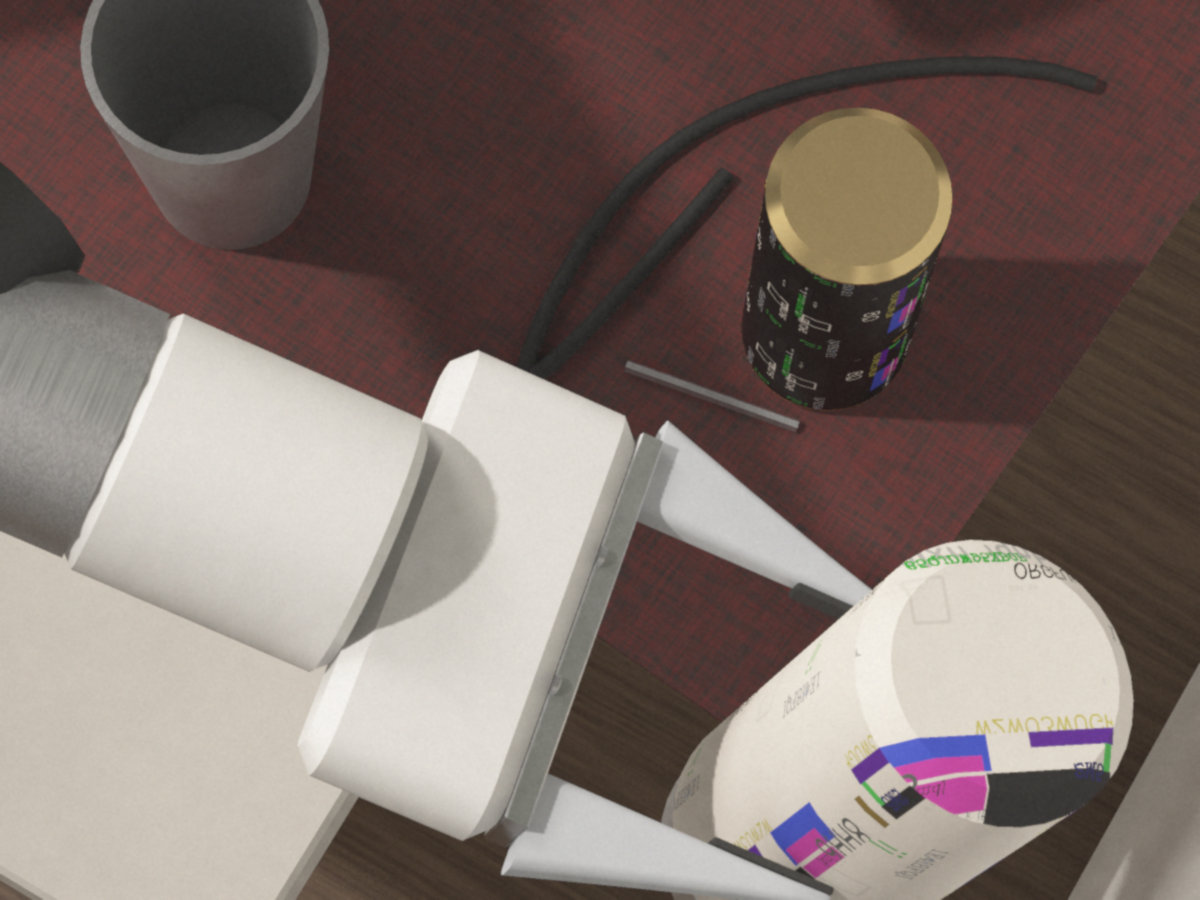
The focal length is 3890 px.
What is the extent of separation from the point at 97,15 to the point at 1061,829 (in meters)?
0.896

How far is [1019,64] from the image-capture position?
124.8 cm

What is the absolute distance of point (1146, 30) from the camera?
1.259 meters

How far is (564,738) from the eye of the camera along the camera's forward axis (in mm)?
1899

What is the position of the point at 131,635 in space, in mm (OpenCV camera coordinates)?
(-144, 57, 1201)

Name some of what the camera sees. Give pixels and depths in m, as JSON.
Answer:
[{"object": "cup", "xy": [213, 106], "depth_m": 1.241}]

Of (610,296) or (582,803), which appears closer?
(582,803)

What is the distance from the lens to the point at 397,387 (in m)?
1.221

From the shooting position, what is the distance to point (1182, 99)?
49.30 inches

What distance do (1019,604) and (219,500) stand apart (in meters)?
0.177

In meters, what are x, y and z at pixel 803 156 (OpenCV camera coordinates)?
(0.058, -0.083, 1.102)

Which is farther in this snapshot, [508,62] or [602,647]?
[602,647]

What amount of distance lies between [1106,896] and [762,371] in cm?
42.1

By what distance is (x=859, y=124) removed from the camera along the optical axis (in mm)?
1105

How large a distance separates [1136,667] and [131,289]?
81.5 cm

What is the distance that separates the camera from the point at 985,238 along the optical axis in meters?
1.238

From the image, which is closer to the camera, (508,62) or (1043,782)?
(1043,782)

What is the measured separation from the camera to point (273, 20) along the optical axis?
1.177 m
